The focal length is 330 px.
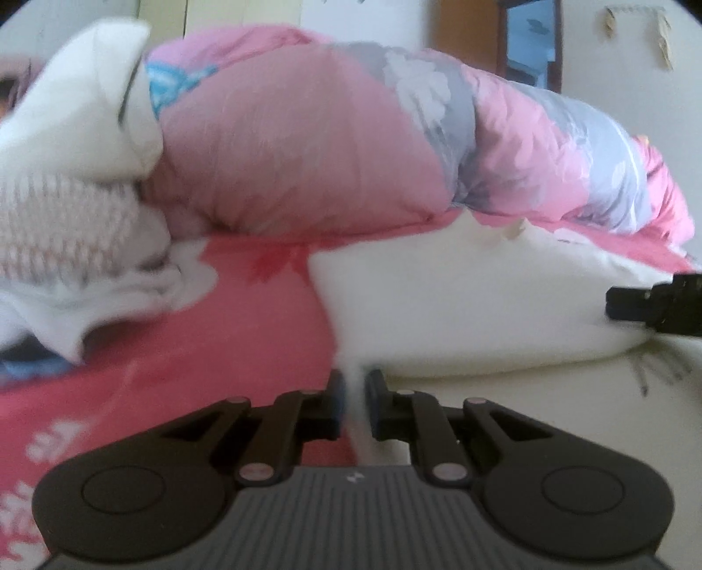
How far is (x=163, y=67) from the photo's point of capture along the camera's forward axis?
0.867 ft

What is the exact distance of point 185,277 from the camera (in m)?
0.295

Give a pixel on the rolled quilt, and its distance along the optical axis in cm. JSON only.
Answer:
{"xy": [307, 145], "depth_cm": 31.5}

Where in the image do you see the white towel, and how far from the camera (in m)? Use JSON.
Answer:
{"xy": [461, 298], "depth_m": 0.245}

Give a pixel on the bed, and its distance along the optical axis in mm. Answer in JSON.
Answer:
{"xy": [246, 316], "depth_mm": 244}

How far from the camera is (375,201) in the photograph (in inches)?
14.80

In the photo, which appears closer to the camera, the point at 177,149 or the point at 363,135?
the point at 177,149

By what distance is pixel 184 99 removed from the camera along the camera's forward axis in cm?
26.3

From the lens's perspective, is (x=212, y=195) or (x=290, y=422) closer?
(x=290, y=422)

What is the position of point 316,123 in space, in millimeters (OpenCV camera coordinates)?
(-38, -189, 312)

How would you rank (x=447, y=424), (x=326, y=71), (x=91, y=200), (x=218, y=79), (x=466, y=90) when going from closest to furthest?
(x=447, y=424) → (x=91, y=200) → (x=218, y=79) → (x=326, y=71) → (x=466, y=90)

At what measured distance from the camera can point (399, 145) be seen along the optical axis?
36.3 centimetres

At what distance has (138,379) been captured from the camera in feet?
0.547

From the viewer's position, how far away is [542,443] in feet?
0.211

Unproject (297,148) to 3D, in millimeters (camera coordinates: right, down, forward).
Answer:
(-56, -158, 312)

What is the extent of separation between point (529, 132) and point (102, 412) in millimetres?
590

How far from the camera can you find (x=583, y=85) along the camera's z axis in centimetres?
131.2

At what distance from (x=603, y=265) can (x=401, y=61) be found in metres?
0.398

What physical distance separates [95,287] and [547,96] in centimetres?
71.3

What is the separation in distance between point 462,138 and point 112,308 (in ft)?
1.526
